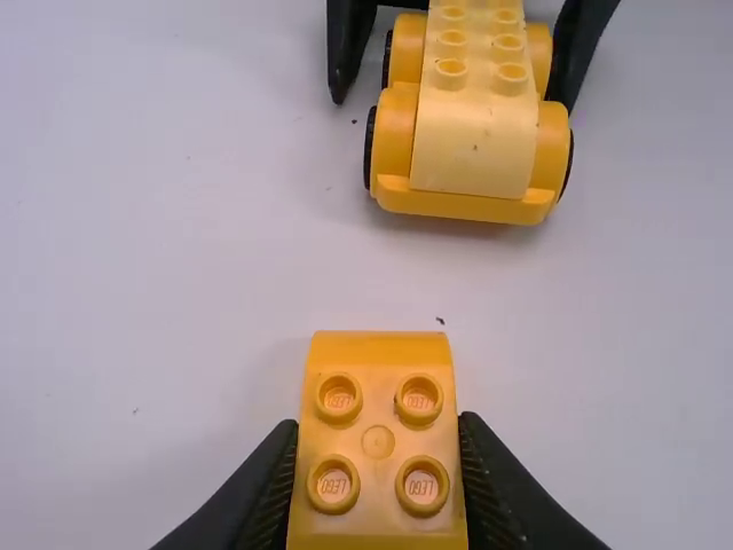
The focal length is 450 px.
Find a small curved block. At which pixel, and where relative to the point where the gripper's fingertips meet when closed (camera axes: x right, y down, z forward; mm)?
(378, 440), offset (0, -3, -9)

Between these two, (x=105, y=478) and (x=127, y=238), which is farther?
(x=127, y=238)

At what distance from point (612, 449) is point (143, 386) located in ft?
0.387

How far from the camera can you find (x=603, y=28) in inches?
5.88

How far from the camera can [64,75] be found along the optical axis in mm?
193

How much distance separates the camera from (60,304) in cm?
12.8

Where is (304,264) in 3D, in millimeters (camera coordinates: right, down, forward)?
(-22, -5, 137)

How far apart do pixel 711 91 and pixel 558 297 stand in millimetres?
140

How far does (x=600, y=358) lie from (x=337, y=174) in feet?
0.337

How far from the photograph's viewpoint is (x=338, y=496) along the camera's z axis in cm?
8.0

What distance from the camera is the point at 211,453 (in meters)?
0.106

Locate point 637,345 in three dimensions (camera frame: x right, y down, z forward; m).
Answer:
(0.072, 0.018, 0.123)

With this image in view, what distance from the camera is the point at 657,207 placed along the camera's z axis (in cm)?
15.3

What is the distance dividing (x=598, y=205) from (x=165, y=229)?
0.145 meters

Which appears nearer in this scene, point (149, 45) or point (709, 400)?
point (709, 400)

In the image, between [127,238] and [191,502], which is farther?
[127,238]

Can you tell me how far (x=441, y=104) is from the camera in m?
0.117

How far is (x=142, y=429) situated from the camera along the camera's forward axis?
0.109 meters
